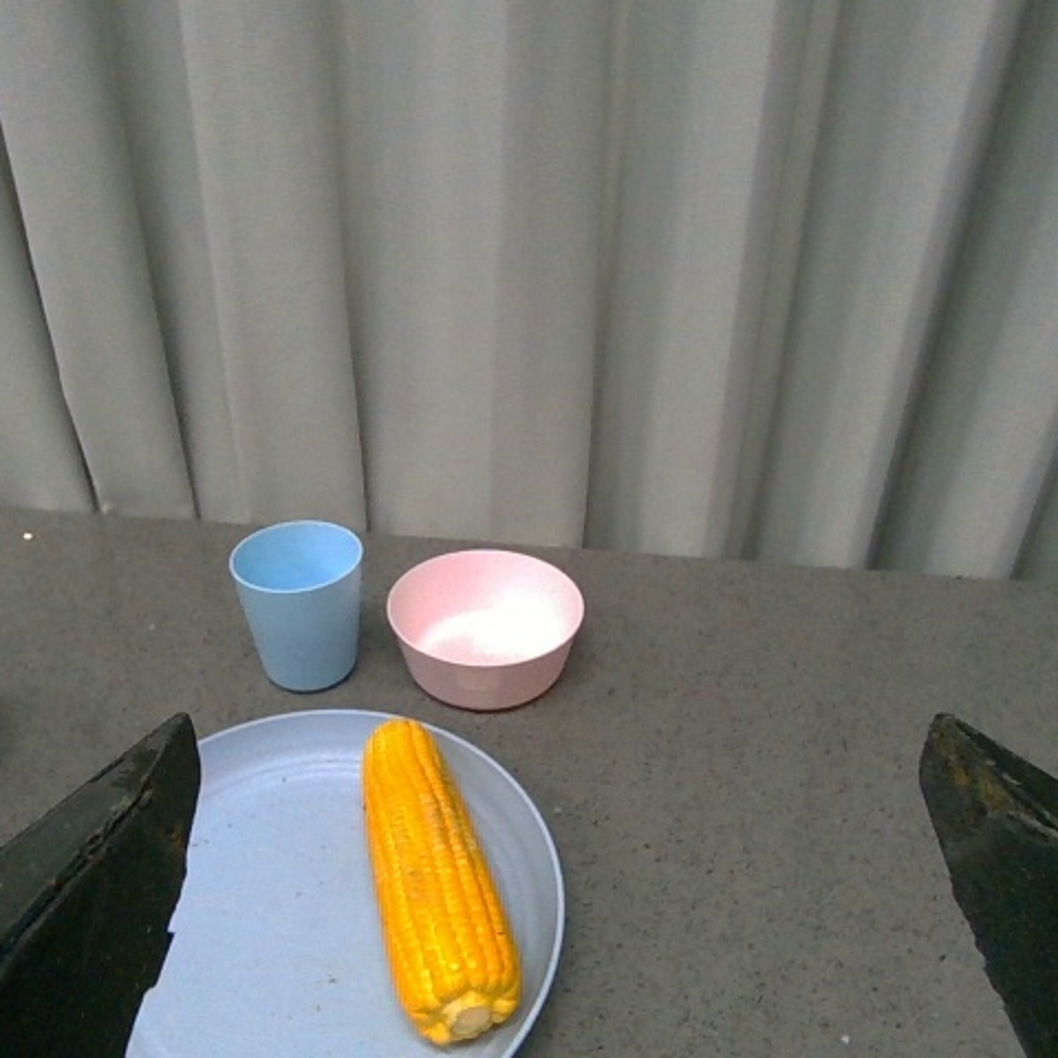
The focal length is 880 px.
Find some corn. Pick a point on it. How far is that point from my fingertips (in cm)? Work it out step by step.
Where the fingertips would meet: pixel (539, 736), depth ~ 10.0 cm
Corn: pixel (437, 884), depth ~ 35.7 cm
Forward = object depth - fingertip depth = 35.7 - 10.0 = 25.7 cm
Right of the fingertips ~ -2.1 cm
Down from the fingertips ~ 11.8 cm
Straight-line distance = sqrt(forward**2 + right**2 + down**2) = sqrt(25.7**2 + (-2.1)**2 + 11.8**2) = 28.4 cm
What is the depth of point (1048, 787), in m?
0.084
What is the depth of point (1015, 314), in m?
0.568
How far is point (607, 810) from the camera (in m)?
0.455
